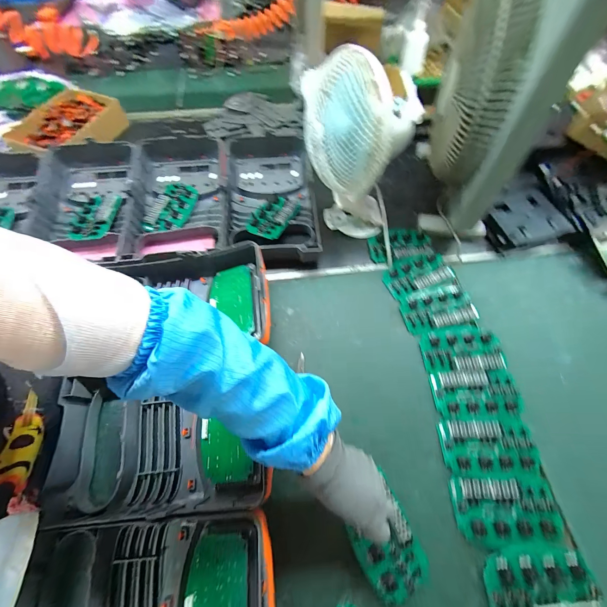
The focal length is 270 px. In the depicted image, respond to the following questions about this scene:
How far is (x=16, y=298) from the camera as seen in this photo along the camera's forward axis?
154 millimetres

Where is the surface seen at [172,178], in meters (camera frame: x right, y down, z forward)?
(-0.318, -0.305, 0.669)

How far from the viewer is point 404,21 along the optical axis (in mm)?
1113

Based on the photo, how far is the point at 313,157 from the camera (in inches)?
20.60

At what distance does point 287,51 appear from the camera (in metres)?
1.054

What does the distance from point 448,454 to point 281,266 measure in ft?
1.508

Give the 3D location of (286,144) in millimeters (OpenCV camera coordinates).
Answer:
(-41, -390, 675)

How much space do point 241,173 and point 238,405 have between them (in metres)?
0.629

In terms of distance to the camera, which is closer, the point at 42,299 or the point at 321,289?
the point at 42,299

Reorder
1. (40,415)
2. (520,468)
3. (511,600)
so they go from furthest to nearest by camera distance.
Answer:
(520,468) > (511,600) > (40,415)

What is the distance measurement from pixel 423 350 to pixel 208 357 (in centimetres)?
41.8

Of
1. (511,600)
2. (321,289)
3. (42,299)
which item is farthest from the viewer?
(321,289)

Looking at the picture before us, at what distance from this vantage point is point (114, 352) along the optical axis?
0.637ft

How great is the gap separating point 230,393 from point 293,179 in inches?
23.75

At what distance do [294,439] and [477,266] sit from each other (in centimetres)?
57.1

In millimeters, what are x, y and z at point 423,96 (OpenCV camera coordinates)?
(388, -670, 889)

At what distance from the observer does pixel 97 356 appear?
0.187 meters

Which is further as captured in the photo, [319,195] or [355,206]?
[319,195]

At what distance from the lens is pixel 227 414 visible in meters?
0.253

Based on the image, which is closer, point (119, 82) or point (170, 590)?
point (170, 590)

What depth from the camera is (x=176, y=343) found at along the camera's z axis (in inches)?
8.29

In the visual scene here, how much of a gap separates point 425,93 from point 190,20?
99.1 centimetres

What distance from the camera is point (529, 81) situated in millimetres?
386
